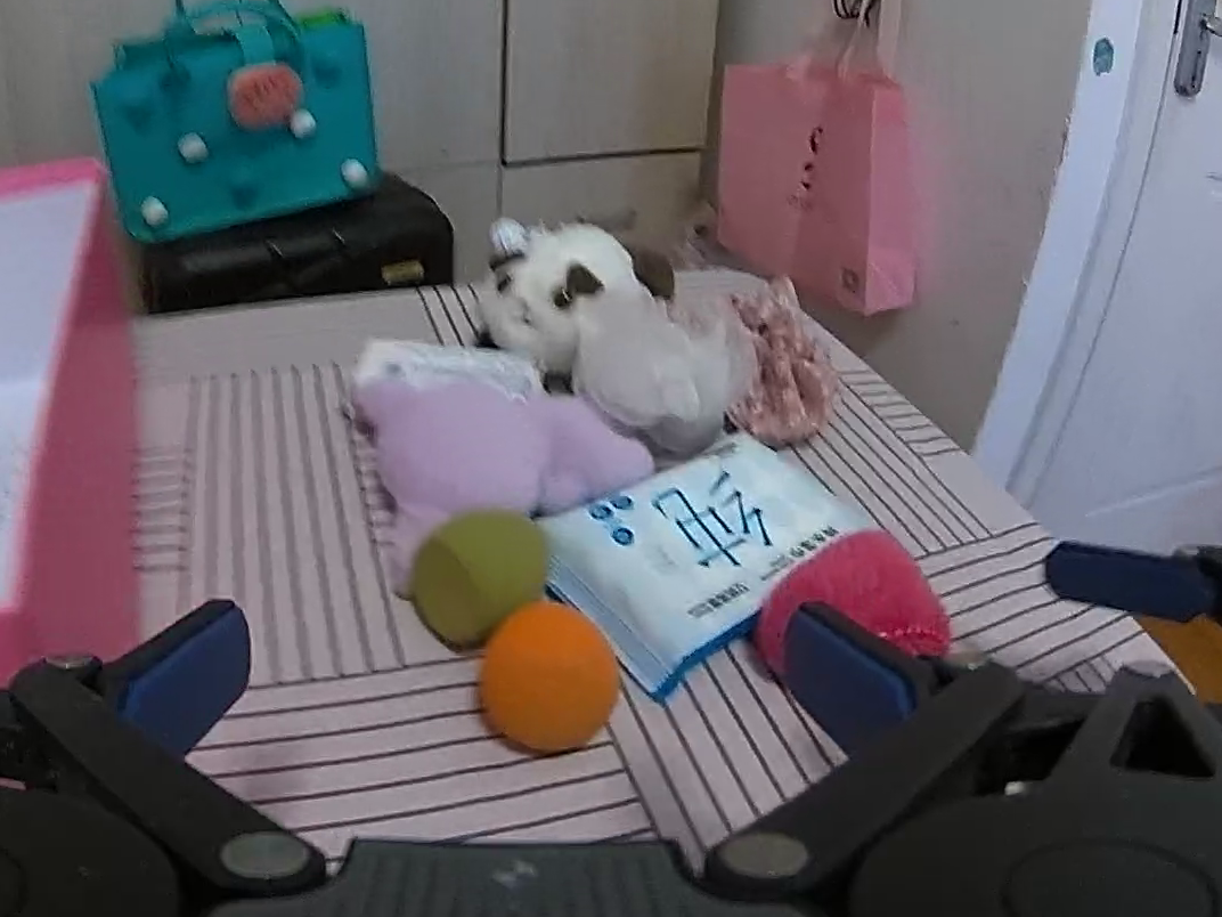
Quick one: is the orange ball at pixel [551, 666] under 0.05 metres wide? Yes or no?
yes
